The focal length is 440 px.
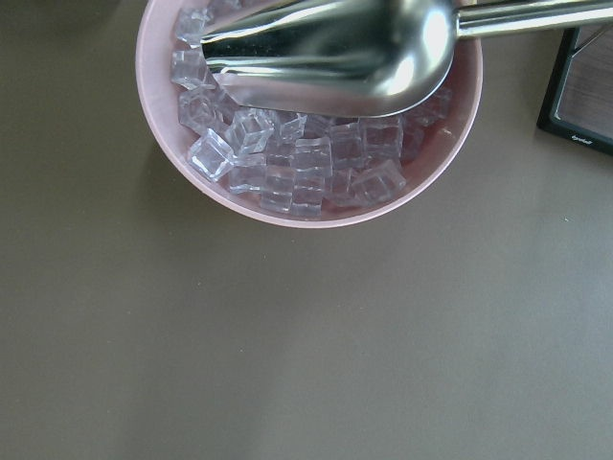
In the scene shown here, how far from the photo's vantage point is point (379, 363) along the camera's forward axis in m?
0.33

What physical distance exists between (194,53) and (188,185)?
100mm

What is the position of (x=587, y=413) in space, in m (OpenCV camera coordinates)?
(0.210, 0.139, 0.331)

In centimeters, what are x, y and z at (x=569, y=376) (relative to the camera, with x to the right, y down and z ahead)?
(19.8, 11.2, 33.5)

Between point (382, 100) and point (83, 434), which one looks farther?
point (83, 434)

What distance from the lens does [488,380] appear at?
0.33 meters

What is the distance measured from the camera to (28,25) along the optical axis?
359 millimetres

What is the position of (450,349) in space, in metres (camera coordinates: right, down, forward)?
(0.108, 0.091, 0.334)

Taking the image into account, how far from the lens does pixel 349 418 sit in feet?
1.06

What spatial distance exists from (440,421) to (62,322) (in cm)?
28.8

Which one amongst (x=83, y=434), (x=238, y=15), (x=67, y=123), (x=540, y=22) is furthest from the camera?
(x=67, y=123)

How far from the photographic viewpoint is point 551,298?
1.125 ft

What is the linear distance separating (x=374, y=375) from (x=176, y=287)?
0.16m

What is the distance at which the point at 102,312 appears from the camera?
0.33m

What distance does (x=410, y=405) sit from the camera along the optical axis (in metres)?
0.33

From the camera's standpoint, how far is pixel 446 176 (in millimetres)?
354

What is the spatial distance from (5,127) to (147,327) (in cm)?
19.3

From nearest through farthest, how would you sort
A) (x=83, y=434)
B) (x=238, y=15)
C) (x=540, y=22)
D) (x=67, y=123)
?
(x=540, y=22) → (x=238, y=15) → (x=83, y=434) → (x=67, y=123)

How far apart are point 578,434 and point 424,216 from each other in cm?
19.8

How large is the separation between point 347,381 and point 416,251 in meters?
0.11

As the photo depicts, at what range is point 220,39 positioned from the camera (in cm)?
27.4

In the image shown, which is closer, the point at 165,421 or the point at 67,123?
the point at 165,421

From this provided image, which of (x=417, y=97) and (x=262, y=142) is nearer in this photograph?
(x=417, y=97)
